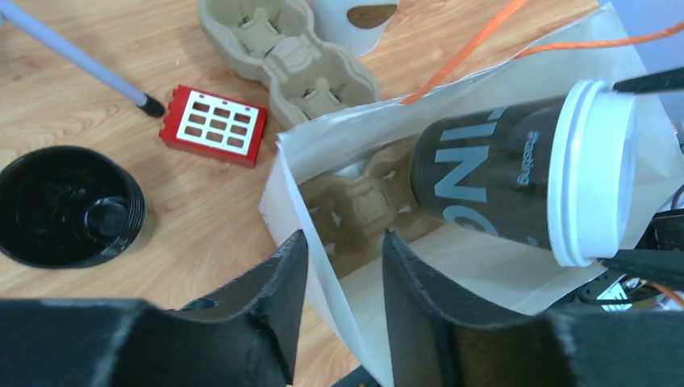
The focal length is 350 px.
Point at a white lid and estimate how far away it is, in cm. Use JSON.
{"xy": [592, 168], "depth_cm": 13.3}
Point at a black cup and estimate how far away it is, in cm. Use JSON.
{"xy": [74, 217], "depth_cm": 31.0}
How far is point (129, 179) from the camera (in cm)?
26.4
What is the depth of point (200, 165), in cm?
39.0
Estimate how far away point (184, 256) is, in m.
0.369
